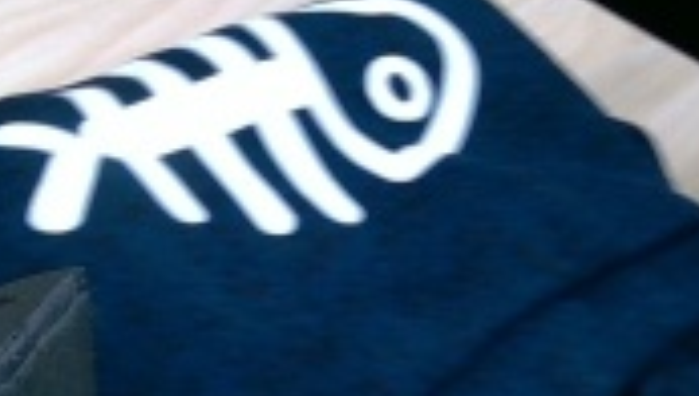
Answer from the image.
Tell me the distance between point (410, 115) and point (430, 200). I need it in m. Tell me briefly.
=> Between point (410, 115) and point (430, 200), the distance is 0.039 m.
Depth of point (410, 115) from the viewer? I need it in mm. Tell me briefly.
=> The distance from the camera to point (410, 115) is 251 mm.
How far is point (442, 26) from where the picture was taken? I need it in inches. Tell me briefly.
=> From the lens, point (442, 26) is about 10.8 in away.
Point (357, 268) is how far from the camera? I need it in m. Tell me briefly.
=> Point (357, 268) appears at a camera distance of 0.197 m.
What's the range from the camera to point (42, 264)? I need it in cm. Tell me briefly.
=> The estimated depth of point (42, 264) from the camera is 15.8 cm.
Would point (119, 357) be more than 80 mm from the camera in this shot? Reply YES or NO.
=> YES
